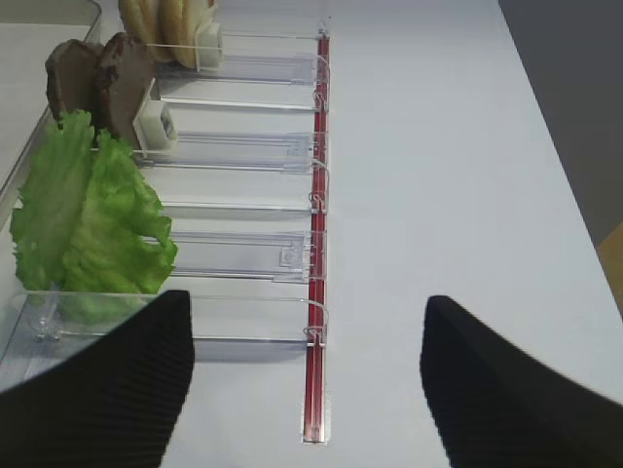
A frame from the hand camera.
[request] What is the range offset of the point at x=174, y=72 behind the point at x=238, y=292?
A) 28 cm
B) 14 cm
[reply] B
[request] What is the distance between the point at x=603, y=228 and the point at x=6, y=343, measured point to point?
A) 218 cm
B) 413 cm
C) 115 cm
D) 782 cm
[reply] C
[request] Which of the point at x=272, y=175 and the point at x=6, y=343 is at the greater distance from the camera?
A) the point at x=6, y=343
B) the point at x=272, y=175
[reply] B
[request] I'd like the distance from the camera to the point at x=358, y=390.
A) 28 cm
B) 20 cm
[reply] A
[request] As seen in the photo, which lies farther from the camera: the point at x=603, y=228 or the point at x=132, y=328?
A) the point at x=603, y=228
B) the point at x=132, y=328
[reply] A
